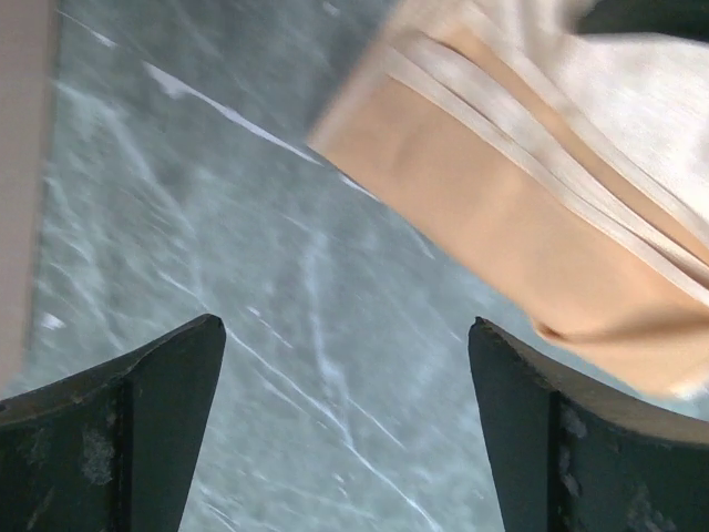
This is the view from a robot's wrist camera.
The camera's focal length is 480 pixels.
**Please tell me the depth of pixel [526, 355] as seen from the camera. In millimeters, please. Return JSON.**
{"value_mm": 108}

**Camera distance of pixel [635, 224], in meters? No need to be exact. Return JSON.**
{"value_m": 0.25}

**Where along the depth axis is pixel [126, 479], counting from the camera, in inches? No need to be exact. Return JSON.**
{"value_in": 3}

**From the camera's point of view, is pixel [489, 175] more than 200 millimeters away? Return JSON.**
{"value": true}

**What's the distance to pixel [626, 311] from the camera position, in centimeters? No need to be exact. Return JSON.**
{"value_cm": 27}

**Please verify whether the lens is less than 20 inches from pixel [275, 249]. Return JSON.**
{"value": true}

